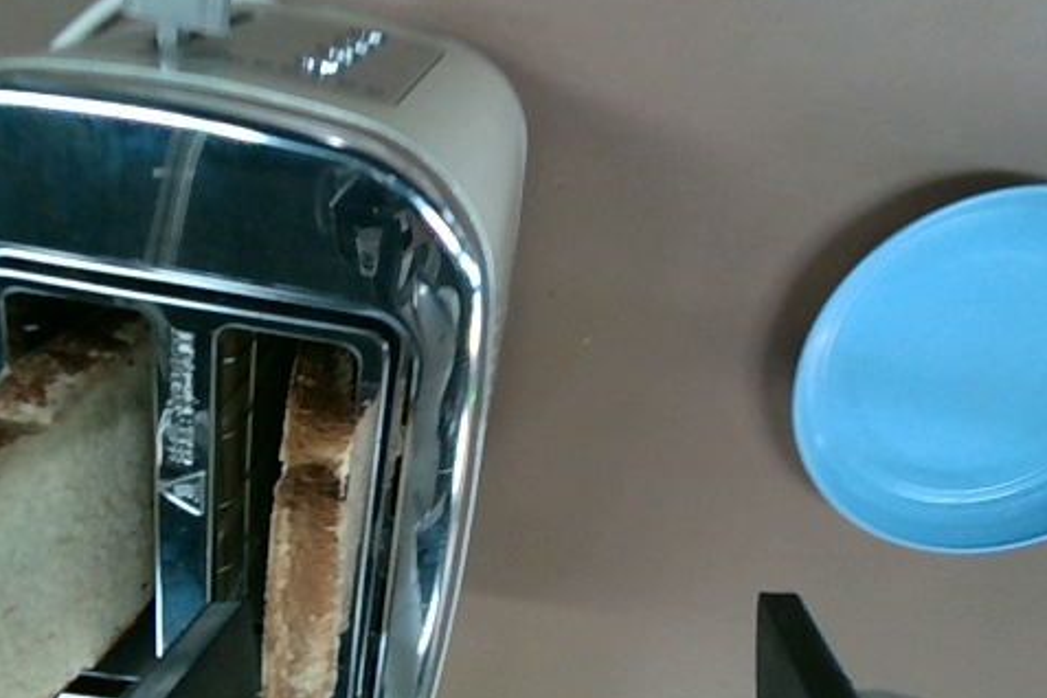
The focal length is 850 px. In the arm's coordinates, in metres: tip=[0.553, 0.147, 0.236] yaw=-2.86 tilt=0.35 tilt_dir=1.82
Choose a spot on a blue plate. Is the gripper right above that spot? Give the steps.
Blue plate: pixel (1012, 361)
Spot straight below the gripper: (546, 204)
Error right in the image ≈ 0.226 m
Error up in the image ≈ -0.082 m
Image right, in the arm's axes = (cos(yaw), sin(yaw)) = (cos(-2.86), sin(-2.86)) = (-0.961, -0.278)
Image up, in the arm's axes = (-sin(yaw), cos(yaw)) = (0.278, -0.961)
Move = error right × image right + error up × image up = 0.226 × (-0.961, -0.278) + (-0.082) × (0.278, -0.961) = (-0.240, 0.016) m
New position = tip + move = (0.553, 0.147) + (-0.240, 0.016) = (0.313, 0.163) m
Distance to move = √((-0.240)² + 0.016²) = 0.241 m
Lined up (within 0.02 m)? 0.241 ≥ 0.02, so no
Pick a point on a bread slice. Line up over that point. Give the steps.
Bread slice: pixel (3, 558)
Spot straight below the gripper: (546, 204)
Error right in the image ≈ -0.125 m
Error up in the image ≈ -0.015 m
Image right, in the arm's axes = (cos(yaw), sin(yaw)) = (cos(-2.86), sin(-2.86)) = (-0.961, -0.278)
Image up, in the arm's axes = (-sin(yaw), cos(yaw)) = (0.278, -0.961)
Move = error right × image right + error up × image up = -0.125 × (-0.961, -0.278) + (-0.015) × (0.278, -0.961) = (0.116, 0.049) m
New position = tip + move = (0.553, 0.147) + (0.116, 0.049) = (0.669, 0.196) m
Distance to move = √(0.116² + 0.049²) = 0.126 m
Lined up already (within 0.02 m)? 0.126 ≥ 0.02, so no
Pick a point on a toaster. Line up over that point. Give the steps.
Toaster: pixel (257, 174)
Spot straight below the gripper: (546, 204)
Error right in the image ≈ -0.059 m
Error up in the image ≈ 0.070 m
Image right, in the arm's axes = (cos(yaw), sin(yaw)) = (cos(-2.86), sin(-2.86)) = (-0.961, -0.278)
Image up, in the arm's axes = (-sin(yaw), cos(yaw)) = (0.278, -0.961)
Move = error right × image right + error up × image up = -0.059 × (-0.961, -0.278) + 0.070 × (0.278, -0.961) = (0.076, -0.051) m
New position = tip + move = (0.553, 0.147) + (0.076, -0.051) = (0.629, 0.096) m
Distance to move = √(0.076² + (-0.051)²) = 0.092 m
Lined up already (within 0.02 m)? 0.092 ≥ 0.02, so no
